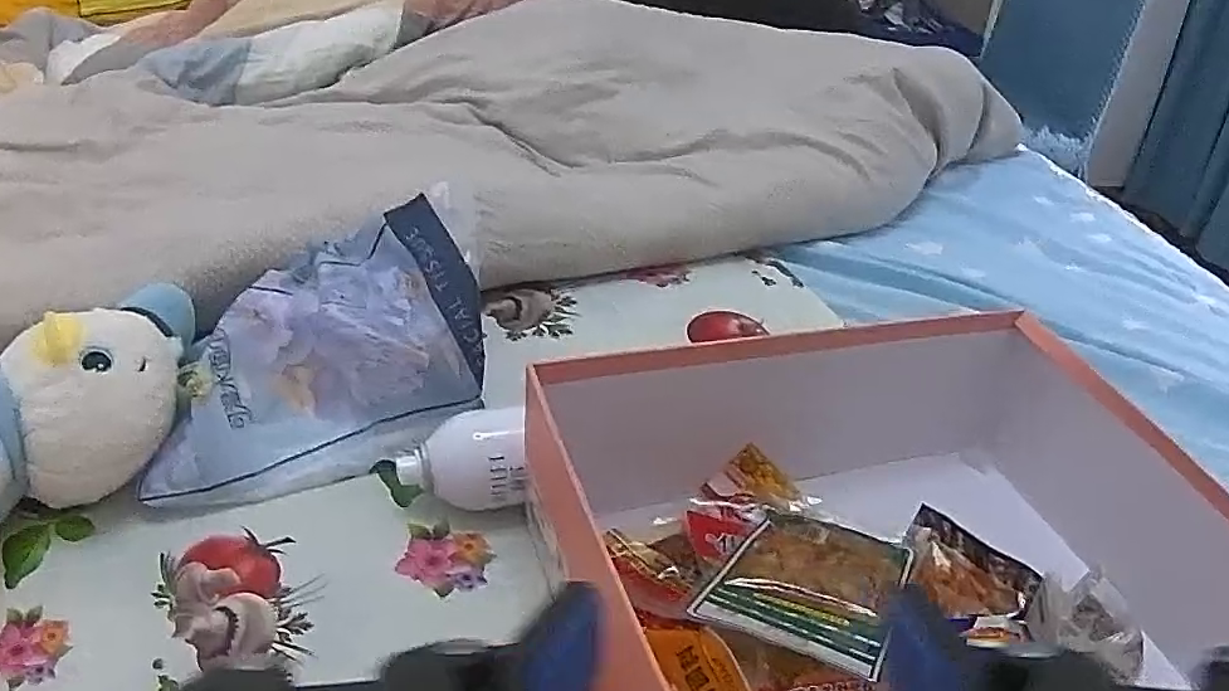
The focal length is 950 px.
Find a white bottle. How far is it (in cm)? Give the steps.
Position in the image: (471, 461)
Endpoints: (457, 416), (465, 509)
Span in the image = √((465 - 457)² + (509 - 416)²) = 93 px
Actual span ≈ 5.4 cm
Depth = focal length × actual span / span in the image = 950 × 5.4 / 93 = 55.2 cm
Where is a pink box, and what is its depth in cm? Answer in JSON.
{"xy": [988, 421], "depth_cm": 65.5}
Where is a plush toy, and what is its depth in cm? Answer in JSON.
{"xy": [72, 404], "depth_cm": 43.6}
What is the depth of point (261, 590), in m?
0.47
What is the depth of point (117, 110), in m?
0.76
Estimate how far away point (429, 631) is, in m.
0.47
